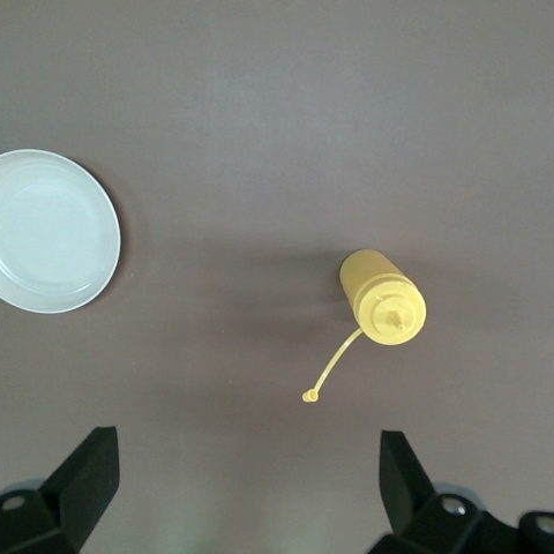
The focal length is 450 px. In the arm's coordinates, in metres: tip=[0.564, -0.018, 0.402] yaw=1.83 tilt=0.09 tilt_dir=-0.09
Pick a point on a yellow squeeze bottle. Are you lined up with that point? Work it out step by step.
Yellow squeeze bottle: at (388, 305)
Where the gripper would land: (280, 262)
Gap right in the image ≈ 0.101 m
Gap up in the image ≈ -0.012 m
Image right, in the arm's axes = (cos(yaw), sin(yaw)) = (cos(1.83), sin(1.83)) = (-0.256, 0.967)
Image up, in the arm's axes = (-sin(yaw), cos(yaw)) = (-0.967, -0.256)
Move = gap right × image right + gap up × image up = 0.101 × (-0.256, 0.967) + (-0.012) × (-0.967, -0.256) = (-0.014, 0.101) m
New position = tip + move = (0.564, -0.018) + (-0.014, 0.101) = (0.550, 0.083) m
Length of the move = √((-0.014)² + 0.101²) = 0.102 m
Lined up (within 0.02 m)? 0.102 ≥ 0.02, so no
